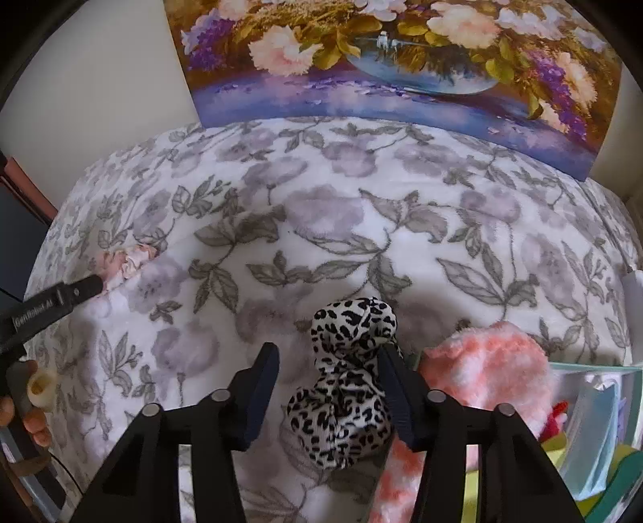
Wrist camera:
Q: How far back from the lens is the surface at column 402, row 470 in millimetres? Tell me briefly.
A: The depth is 76 mm.
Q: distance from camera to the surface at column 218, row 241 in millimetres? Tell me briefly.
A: Its depth is about 190 mm.
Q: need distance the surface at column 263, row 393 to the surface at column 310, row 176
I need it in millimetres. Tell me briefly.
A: roughly 190 mm
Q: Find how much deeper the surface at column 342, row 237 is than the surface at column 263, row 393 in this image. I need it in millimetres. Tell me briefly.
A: Looks like 93 mm.
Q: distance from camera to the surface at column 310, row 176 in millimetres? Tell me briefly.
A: 214 mm, roughly.
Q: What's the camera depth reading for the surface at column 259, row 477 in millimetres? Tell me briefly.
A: Close to 124 mm.
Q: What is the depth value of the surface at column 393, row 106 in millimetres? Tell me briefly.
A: It's about 226 mm away.
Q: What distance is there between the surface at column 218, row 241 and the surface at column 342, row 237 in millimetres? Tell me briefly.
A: Looks like 101 mm.
